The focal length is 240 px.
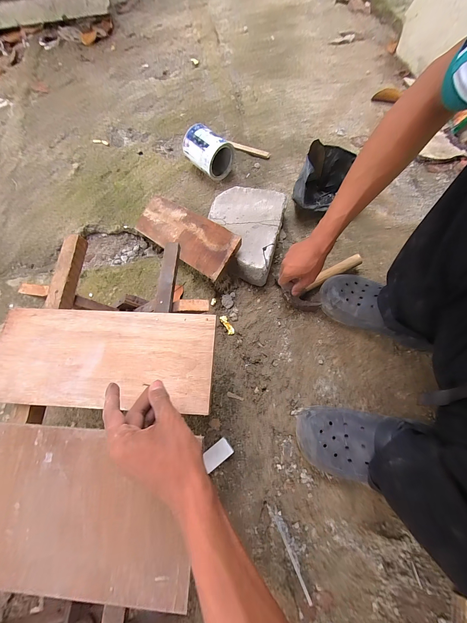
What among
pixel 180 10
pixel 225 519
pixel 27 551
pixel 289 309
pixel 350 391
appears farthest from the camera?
pixel 180 10

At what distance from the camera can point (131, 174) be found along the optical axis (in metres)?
0.822

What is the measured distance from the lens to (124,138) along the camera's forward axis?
2.926 feet

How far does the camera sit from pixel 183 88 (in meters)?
0.989

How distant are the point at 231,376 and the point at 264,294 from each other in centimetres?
22.3

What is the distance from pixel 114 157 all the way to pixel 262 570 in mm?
1177

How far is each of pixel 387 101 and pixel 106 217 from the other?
1135 mm

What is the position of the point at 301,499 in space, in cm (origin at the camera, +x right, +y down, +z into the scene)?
(13.0, 35.7, 46.4)

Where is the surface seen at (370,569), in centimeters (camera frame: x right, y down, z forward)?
(23.4, 44.2, 41.7)

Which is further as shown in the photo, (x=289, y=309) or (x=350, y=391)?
(x=289, y=309)

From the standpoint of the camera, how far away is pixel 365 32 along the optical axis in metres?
1.219

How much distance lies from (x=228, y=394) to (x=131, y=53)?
1.600 m

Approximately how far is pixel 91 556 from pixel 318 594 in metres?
0.382

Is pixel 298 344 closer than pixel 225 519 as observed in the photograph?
No

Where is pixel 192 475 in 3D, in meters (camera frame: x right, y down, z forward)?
(-0.037, 0.150, 0.224)

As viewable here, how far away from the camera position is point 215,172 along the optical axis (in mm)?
789

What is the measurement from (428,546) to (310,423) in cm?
23.0

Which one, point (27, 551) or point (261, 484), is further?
point (261, 484)

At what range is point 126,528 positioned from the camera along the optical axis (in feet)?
0.979

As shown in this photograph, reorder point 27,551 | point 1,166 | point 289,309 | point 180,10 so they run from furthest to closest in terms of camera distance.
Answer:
1. point 180,10
2. point 1,166
3. point 289,309
4. point 27,551

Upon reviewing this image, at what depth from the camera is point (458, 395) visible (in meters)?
0.340

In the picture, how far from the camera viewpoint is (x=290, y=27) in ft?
4.057

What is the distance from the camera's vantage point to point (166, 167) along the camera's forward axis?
0.832 m
